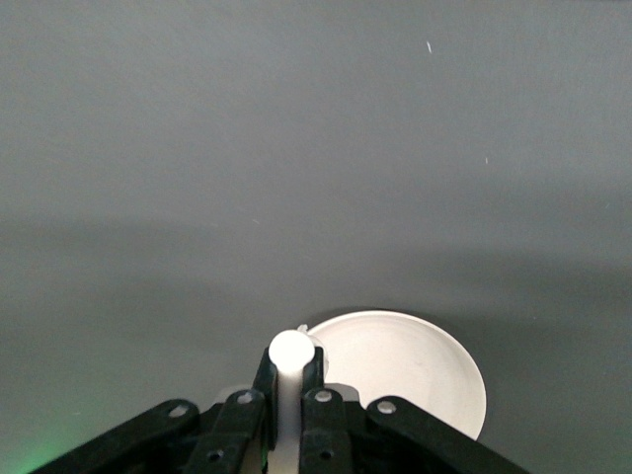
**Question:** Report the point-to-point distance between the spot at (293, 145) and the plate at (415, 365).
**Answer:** around 9.3 inches

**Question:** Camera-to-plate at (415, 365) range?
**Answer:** around 14.6 inches

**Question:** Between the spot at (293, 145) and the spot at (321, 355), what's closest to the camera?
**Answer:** the spot at (321, 355)

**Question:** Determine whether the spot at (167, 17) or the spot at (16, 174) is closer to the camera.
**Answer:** the spot at (167, 17)

